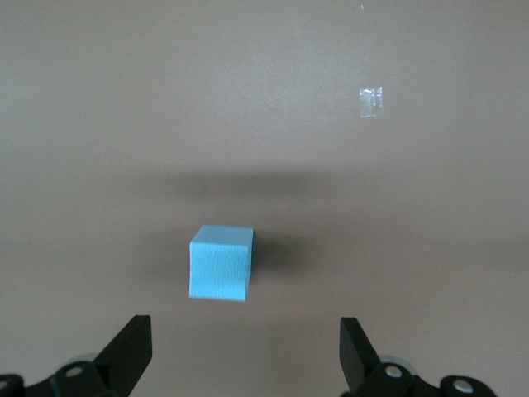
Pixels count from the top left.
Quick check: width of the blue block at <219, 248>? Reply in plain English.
The width across the blue block at <219, 248> works out to 6.2cm.
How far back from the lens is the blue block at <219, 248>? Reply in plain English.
In camera coordinates, the blue block at <219, 248> has a depth of 32.3cm.
